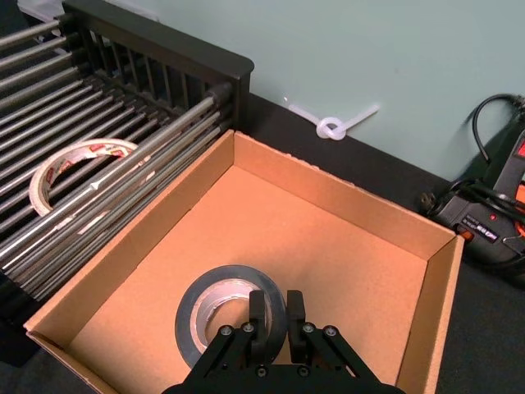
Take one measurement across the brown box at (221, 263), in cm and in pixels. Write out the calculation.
Physical size: about 23.7 cm
Opposite edges: (88, 263), (459, 263)
Size in pixels = 459 - 88 = 371 px
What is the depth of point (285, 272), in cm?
24.1
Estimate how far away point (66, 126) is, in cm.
31.1
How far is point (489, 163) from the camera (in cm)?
26.0
